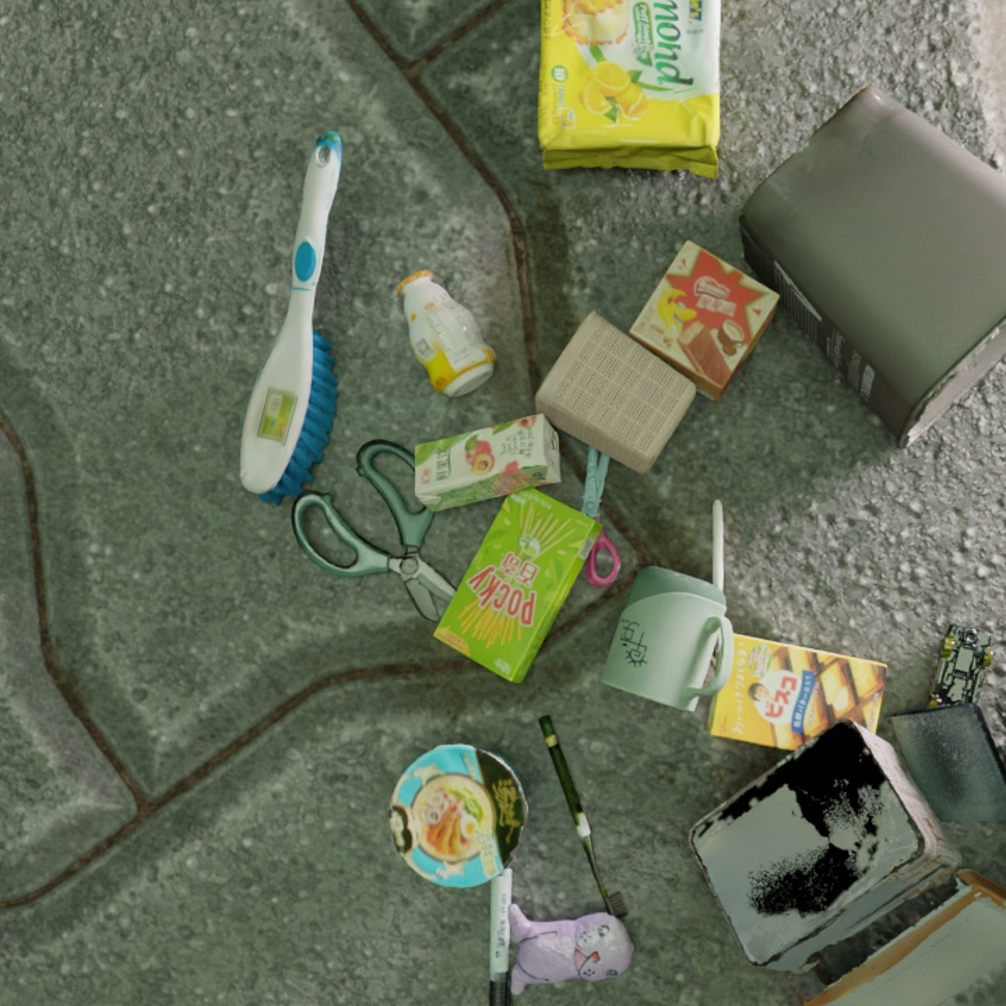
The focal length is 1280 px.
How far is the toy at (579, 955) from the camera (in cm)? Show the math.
Edges: (514, 949), (634, 949)
Real size ≈ 10.2 cm
Size in pixels = 634 - 514 = 120 px
Distance = focal length · real size / size in pixels = 1280 · 10.2 / 120 = 108.8 cm
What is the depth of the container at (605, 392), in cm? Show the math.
Edges: (557, 358), (674, 433)
Real size ≈ 11.8 cm
Size in pixels = √((674 - 557)² + (433 - 358)²) = 139 px
Distance = focal length · real size / size in pixels = 1280 · 11.8 / 139 = 108.7 cm
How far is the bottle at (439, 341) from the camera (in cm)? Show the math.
Edges: (406, 276), (474, 389)
Real size ≈ 11.5 cm
Size in pixels = √((474 - 406)² + (389 - 276)²) = 132 px
Distance = focal length · real size / size in pixels = 1280 · 11.5 / 132 = 111.5 cm
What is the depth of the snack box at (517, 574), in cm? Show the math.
Edges: (560, 502), (475, 662)
Real size ≈ 15.7 cm
Size in pixels = √((560 - 475)² + (662 - 502)²) = 181 px
Distance = focal length · real size / size in pixels = 1280 · 15.7 / 181 = 111.0 cm
